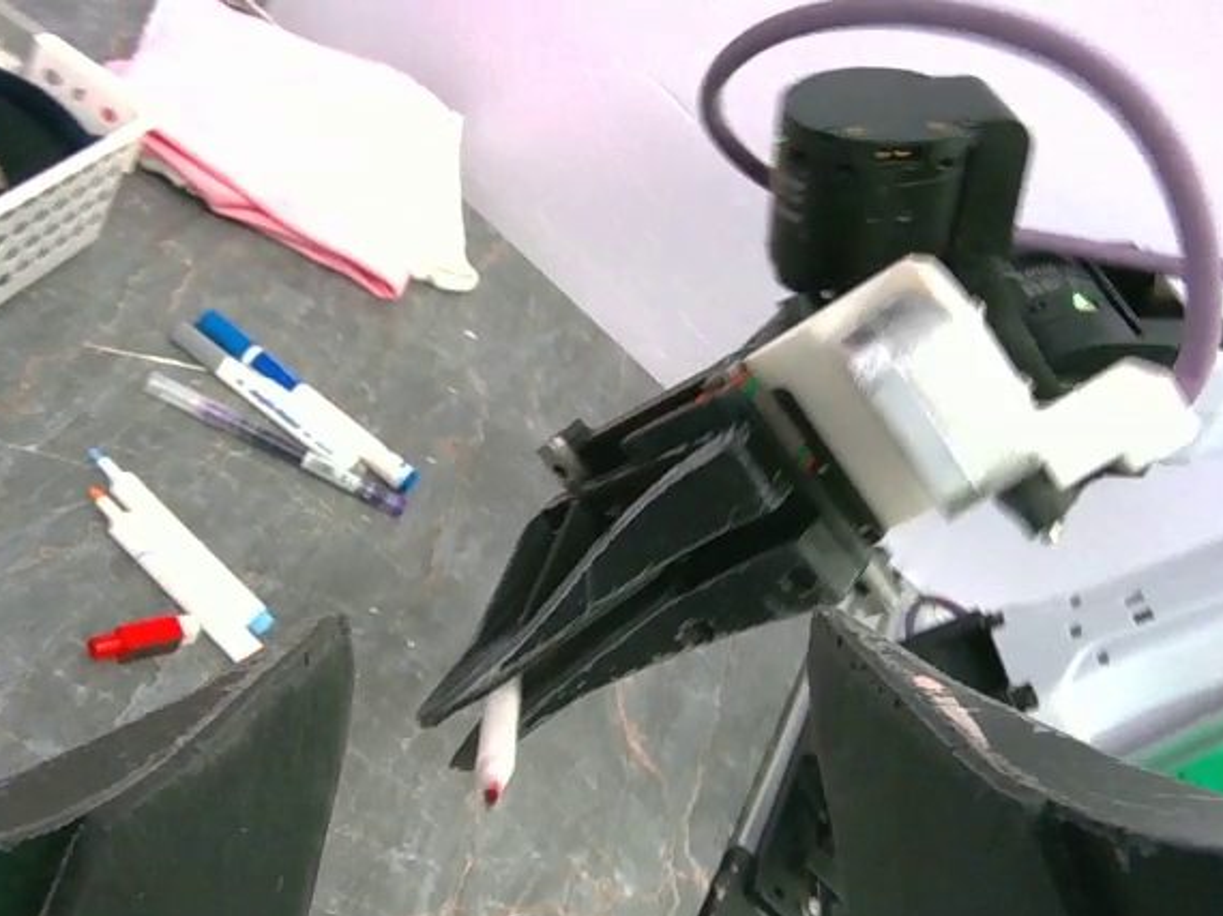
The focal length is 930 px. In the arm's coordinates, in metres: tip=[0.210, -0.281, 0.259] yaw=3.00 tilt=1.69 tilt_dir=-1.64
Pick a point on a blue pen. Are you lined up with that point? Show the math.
Blue pen: pixel (325, 419)
Where the gripper would land if it went straight down: below the image
Gap right in the image ≈ -0.020 m
Gap up in the image ≈ 0.305 m
Image right, in the arm's axes = (cos(yaw), sin(yaw)) = (cos(3.00), sin(3.00)) = (-0.990, 0.141)
Image up, in the arm's axes = (-sin(yaw), cos(yaw)) = (-0.141, -0.990)
Move = gap right * image right + gap up * image up = -0.020 * (-0.990, 0.141) + 0.305 * (-0.141, -0.990) = (-0.023, -0.305) m
New position = tip + move = (0.210, -0.281) + (-0.023, -0.305) = (0.187, -0.586) m
Distance to move = sqrt((-0.023)^2 + (-0.305)^2) = 0.306 m
Lined up (within 0.02 m)? 0.306 >= 0.02, so no
